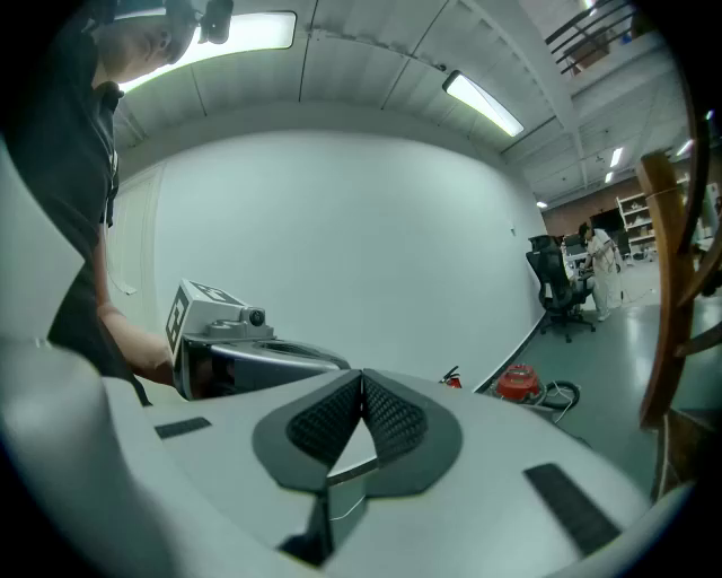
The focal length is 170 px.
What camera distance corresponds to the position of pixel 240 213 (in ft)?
2.322

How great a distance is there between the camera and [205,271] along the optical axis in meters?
0.632

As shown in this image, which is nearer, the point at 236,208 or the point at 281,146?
the point at 236,208

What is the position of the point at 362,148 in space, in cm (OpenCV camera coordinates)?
(1.3, -95.3, 98.1)

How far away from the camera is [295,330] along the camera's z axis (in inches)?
29.19

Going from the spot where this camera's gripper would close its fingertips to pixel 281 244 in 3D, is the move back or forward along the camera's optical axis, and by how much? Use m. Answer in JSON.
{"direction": "forward", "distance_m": 0.656}

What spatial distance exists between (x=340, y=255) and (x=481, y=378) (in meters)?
1.409

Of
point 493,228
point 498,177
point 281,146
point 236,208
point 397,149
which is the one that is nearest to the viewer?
point 236,208

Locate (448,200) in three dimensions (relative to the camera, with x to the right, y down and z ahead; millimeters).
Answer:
(696, -685, 1176)

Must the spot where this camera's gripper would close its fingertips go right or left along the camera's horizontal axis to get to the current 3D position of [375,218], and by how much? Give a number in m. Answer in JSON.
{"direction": "right", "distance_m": 0.089}

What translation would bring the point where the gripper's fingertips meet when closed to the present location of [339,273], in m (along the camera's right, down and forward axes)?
(-0.102, -0.117, 0.731)

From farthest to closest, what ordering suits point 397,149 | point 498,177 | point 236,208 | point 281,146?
1. point 498,177
2. point 397,149
3. point 281,146
4. point 236,208

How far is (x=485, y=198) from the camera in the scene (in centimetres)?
139.5

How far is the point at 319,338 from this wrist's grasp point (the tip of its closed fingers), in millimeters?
717

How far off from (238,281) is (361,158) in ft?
3.408

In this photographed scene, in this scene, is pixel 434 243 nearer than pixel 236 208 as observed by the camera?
No

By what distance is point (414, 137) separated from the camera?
1183mm

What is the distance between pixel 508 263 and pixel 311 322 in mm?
1848

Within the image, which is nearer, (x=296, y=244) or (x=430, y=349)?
(x=296, y=244)

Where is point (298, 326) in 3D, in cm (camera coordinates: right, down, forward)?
(-28.9, 18.7, 74.8)

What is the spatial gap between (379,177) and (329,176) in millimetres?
327

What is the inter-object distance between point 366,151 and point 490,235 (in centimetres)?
128.8

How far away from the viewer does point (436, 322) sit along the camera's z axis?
99.2 centimetres

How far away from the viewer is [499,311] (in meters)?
1.237

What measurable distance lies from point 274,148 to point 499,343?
221.8 cm

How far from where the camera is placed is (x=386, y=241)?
94.4 cm

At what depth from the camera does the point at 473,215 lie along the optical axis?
126.3 cm
